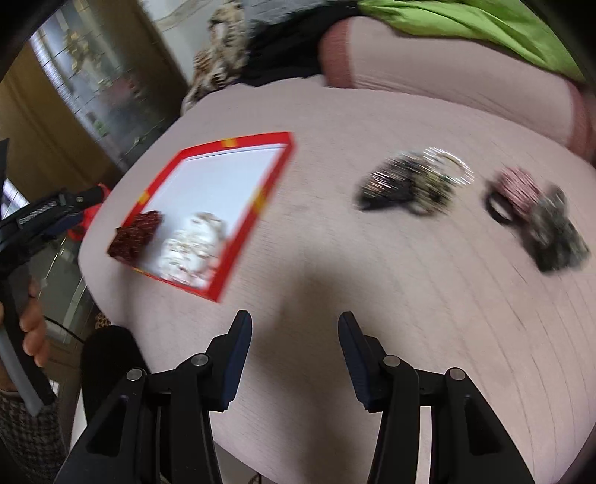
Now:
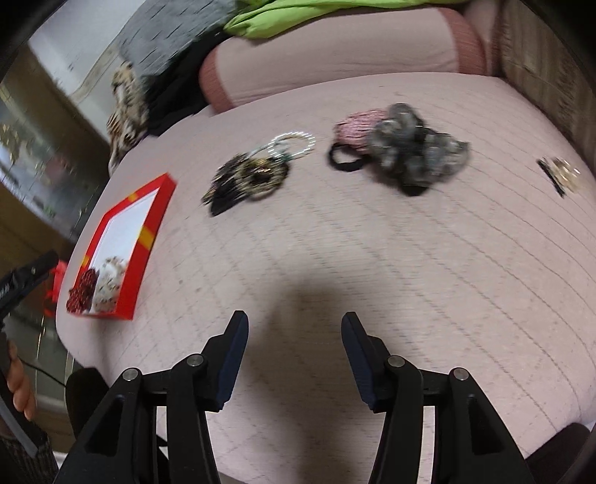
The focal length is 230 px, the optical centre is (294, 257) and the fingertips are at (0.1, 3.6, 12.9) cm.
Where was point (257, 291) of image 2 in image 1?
[426, 328]
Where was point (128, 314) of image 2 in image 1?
[216, 296]
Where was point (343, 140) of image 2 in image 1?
[507, 194]
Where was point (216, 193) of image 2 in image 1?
[384, 190]
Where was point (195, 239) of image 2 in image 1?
[338, 232]
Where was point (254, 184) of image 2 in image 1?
[432, 201]
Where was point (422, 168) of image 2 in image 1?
[567, 260]
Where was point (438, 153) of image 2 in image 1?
[575, 249]
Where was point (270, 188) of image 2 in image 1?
[439, 211]
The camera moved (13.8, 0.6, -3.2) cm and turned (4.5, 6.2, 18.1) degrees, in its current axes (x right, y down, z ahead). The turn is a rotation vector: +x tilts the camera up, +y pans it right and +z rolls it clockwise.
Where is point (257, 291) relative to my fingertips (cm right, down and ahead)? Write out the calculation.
In image 1: (426, 328)
Lens distortion: too large to triangulate
Depth by eye ≈ 20.4 cm
Right of the camera = (x - centre x) · depth / focal length = (257 - 294) · 20.4 / 230 = -3.3 cm
Down from the camera = (y - centre y) · depth / focal length = (291 - 257) · 20.4 / 230 = 3.0 cm
Offset = (right, down, depth) - fingertips = (-3.3, 3.0, 20.4) - (0.1, 3.6, 12.9) = (-3.4, -0.6, 7.5) cm
If I closed now, would that point be between the fingertips? no
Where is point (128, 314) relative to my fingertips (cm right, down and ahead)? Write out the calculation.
In image 1: (216, 296)
Lens distortion: too large to triangulate
Depth by eye ≈ 23.9 cm
Right of the camera ≈ -22.1 cm
Down from the camera ≈ 7.6 cm
Offset = (right, down, depth) - fingertips = (-22.1, 7.6, 23.9) - (0.1, 3.6, 12.9) = (-22.2, 4.0, 11.0) cm
If I closed now, would that point be between the fingertips? no
